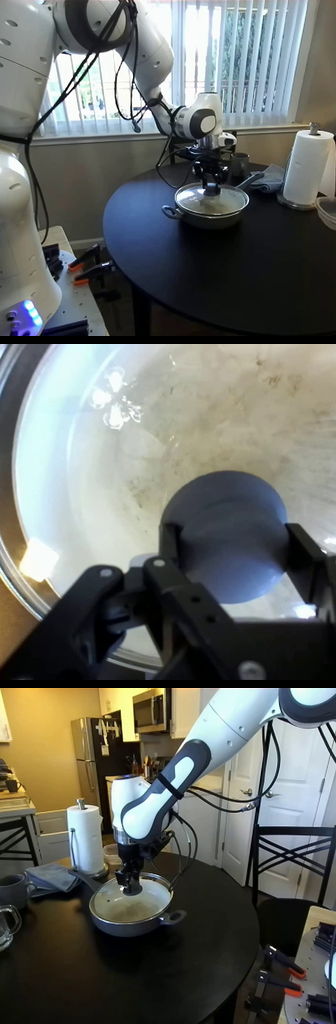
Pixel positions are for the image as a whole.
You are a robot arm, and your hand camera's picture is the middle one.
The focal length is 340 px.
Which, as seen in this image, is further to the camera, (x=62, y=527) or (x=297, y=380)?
(x=62, y=527)

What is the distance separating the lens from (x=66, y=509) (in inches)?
10.89

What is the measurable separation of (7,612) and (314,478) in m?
0.314

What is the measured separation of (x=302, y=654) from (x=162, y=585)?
44 mm

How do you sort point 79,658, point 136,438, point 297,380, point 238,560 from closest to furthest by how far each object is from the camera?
1. point 79,658
2. point 238,560
3. point 297,380
4. point 136,438

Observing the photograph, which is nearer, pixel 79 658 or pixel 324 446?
pixel 79 658

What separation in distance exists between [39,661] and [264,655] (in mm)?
51

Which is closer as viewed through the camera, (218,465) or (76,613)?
(76,613)

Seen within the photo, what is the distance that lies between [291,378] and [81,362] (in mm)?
142

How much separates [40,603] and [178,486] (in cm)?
13.0

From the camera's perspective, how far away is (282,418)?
0.243 meters

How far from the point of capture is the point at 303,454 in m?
0.253

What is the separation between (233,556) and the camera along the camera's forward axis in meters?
0.147

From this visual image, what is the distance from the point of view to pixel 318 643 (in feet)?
0.289

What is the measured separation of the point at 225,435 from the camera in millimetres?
251

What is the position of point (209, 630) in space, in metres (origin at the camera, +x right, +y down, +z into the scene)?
(0.010, 0.029, 0.083)

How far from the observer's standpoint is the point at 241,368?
0.758 ft

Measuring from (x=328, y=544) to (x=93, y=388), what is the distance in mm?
218

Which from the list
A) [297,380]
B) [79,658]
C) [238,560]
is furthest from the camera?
[297,380]

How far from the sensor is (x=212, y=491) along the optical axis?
15.7 centimetres

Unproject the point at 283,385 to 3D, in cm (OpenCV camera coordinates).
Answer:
(7.9, -8.7, 23.4)

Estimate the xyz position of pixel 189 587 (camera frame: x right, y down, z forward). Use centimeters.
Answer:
(0.6, 2.3, 10.2)

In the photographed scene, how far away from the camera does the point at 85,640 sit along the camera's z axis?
9.1 centimetres
